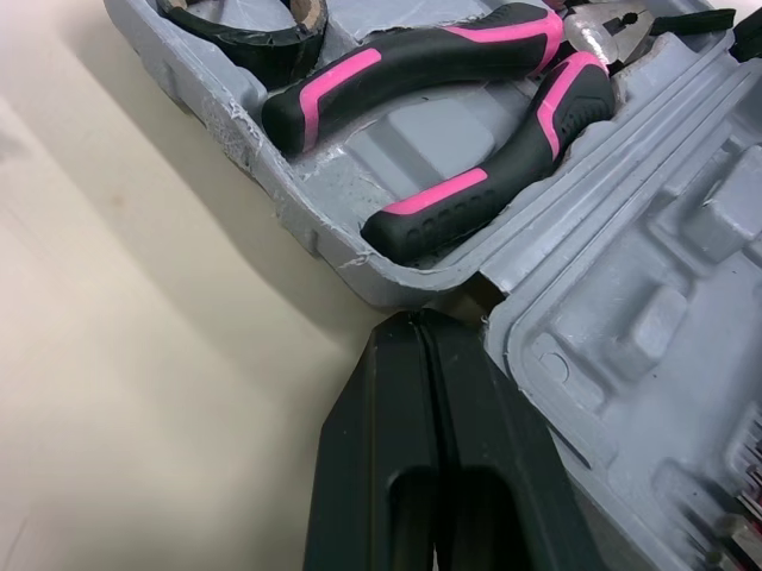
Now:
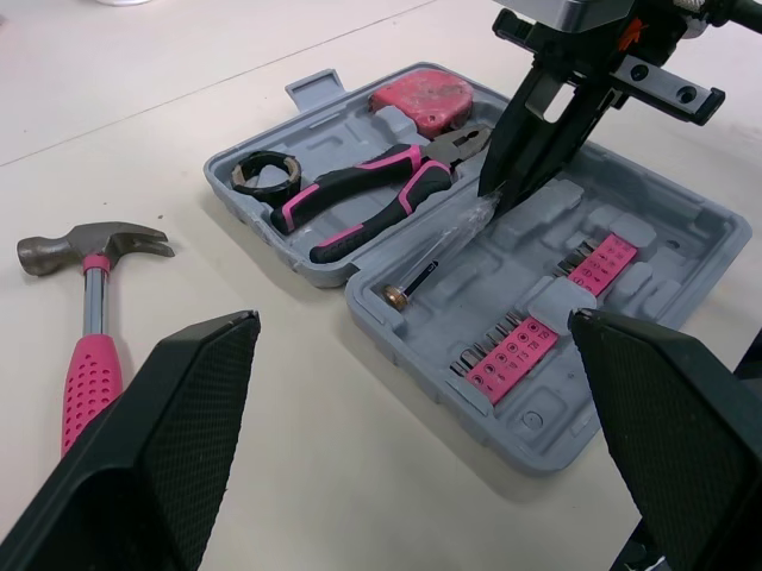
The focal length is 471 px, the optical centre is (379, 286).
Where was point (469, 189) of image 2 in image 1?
[656, 128]
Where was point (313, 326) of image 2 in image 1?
hidden
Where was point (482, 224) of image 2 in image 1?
[691, 208]
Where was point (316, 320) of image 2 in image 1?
hidden
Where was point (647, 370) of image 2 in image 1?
on the gripper
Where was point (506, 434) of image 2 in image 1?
out of view
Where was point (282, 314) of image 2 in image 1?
[287, 369]
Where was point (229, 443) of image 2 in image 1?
on the gripper
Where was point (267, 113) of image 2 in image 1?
out of view
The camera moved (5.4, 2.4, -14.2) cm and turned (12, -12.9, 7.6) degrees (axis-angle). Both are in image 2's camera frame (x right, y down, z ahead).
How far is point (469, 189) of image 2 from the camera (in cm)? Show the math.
In image 1: (656, 128)
Lens distortion: small
Corrected for the turn = (656, 128) rotated by (-12, 12.9, -7.6) degrees = (778, 169)
Disparity in x = 778 - 469 = 309 px
Pixels from centre = 778 - 379 = 399 px
Depth = (focal length * move right - pixels from centre * move ahead) / disparity = (471 * 5.4 - 399 * (-14.2)) / 309 = (2543.4 - (-5665.8)) / 309 = 8209.2 / 309 = 26.6 cm
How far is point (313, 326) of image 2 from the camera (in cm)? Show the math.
In image 1: hidden, so can't triangulate
Depth: about 22.9 cm
